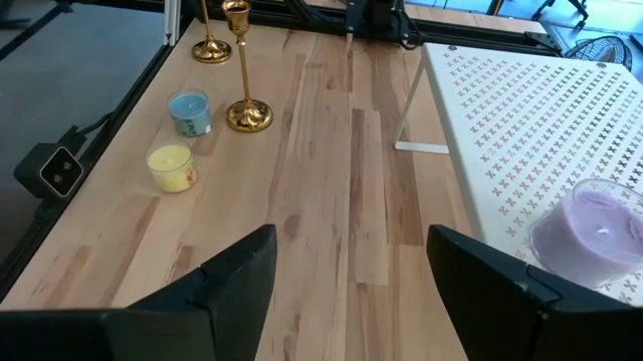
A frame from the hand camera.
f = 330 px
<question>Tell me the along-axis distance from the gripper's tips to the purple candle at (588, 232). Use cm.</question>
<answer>About 5.8 centimetres along the axis.</answer>
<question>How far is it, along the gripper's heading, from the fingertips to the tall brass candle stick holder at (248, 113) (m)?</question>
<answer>0.370 metres in the pointing direction.</answer>
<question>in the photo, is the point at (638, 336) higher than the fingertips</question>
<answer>Nope.</answer>
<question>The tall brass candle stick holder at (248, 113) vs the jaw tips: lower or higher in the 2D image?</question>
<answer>The tall brass candle stick holder at (248, 113) is higher in the 2D image.</answer>
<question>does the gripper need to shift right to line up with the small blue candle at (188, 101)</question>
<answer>nope</answer>
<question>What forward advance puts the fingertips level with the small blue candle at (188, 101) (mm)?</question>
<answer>Looks like 346 millimetres.</answer>
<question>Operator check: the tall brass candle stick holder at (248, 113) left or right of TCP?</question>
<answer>Looks like left.</answer>
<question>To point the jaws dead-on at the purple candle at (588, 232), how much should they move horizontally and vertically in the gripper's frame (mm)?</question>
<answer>Shift 130 millimetres to the right and 32 millimetres down.</answer>
